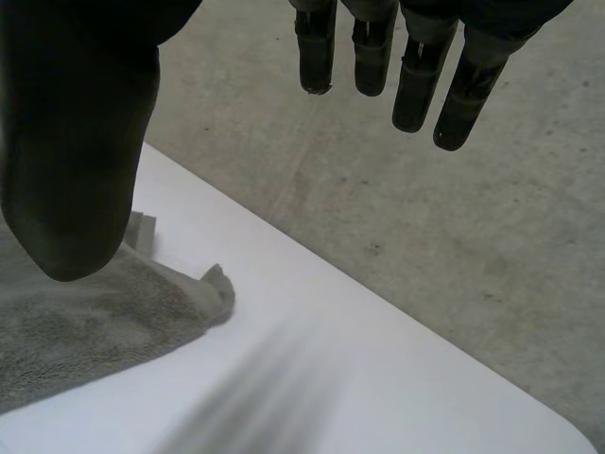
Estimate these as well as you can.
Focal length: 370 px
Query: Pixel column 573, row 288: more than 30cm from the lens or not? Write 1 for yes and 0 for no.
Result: 1
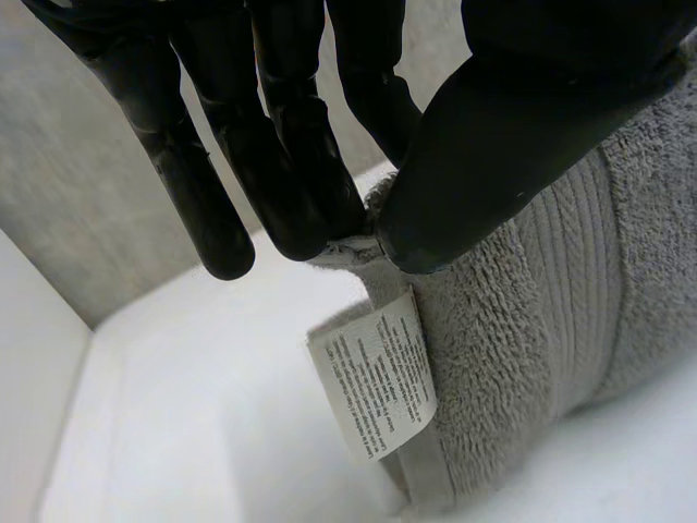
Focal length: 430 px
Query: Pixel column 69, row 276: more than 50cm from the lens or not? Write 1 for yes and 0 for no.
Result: 1
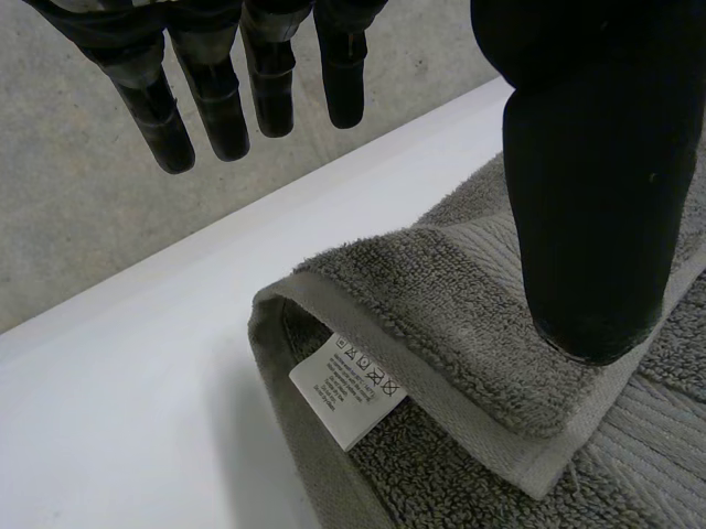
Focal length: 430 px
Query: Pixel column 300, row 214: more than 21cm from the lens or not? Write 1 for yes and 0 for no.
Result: 1
